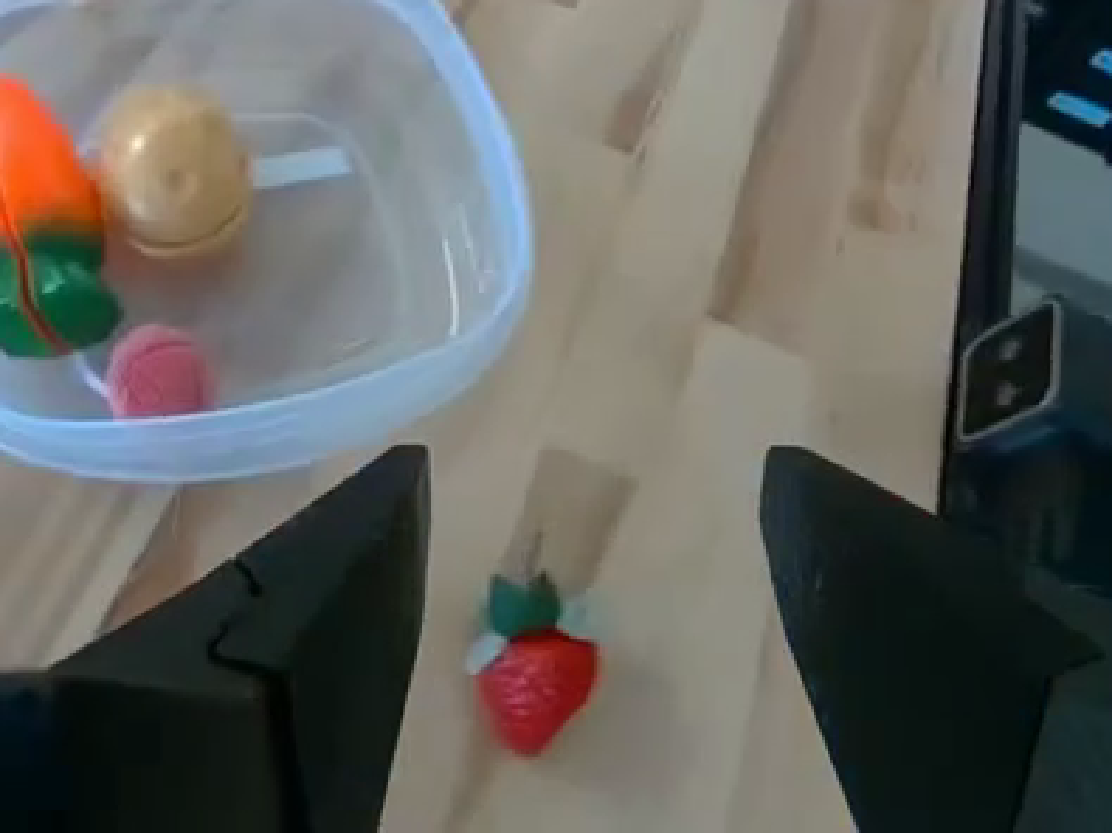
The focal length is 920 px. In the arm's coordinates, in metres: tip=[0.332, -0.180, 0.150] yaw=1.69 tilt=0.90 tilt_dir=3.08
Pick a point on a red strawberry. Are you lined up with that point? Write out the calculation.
Red strawberry: pixel (533, 679)
Spot straight below the gripper: (433, 704)
Offset right in the image ~ 0.025 m
Offset up in the image ~ 0.004 m
Image right, in the arm's axes = (cos(yaw), sin(yaw)) = (cos(1.69), sin(1.69)) = (-0.119, 0.993)
Image up, in the arm's axes = (-sin(yaw), cos(yaw)) = (-0.993, -0.119)
Move = offset right * image right + offset up * image up = 0.025 * (-0.119, 0.993) + 0.004 * (-0.993, -0.119) = (-0.007, 0.024) m
New position = tip + move = (0.332, -0.180) + (-0.007, 0.024) = (0.325, -0.156) m
Distance to move = sqrt((-0.007)**2 + 0.024**2) = 0.025 m
Lined up (within 0.02 m)? 0.025 >= 0.02, so no
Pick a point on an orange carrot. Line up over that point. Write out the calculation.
Orange carrot: pixel (18, 173)
Spot straight below the gripper: (433, 704)
Offset right in the image ~ -0.127 m
Offset up in the image ~ 0.125 m
Image right, in the arm's axes = (cos(yaw), sin(yaw)) = (cos(1.69), sin(1.69)) = (-0.119, 0.993)
Image up, in the arm's axes = (-sin(yaw), cos(yaw)) = (-0.993, -0.119)
Move = offset right * image right + offset up * image up = -0.127 * (-0.119, 0.993) + 0.125 * (-0.993, -0.119) = (-0.109, -0.141) m
New position = tip + move = (0.332, -0.180) + (-0.109, -0.141) = (0.223, -0.321) m
Distance to move = sqrt((-0.109)**2 + (-0.141)**2) = 0.178 m
Lined up before moving (within 0.02 m)? 0.178 >= 0.02, so no
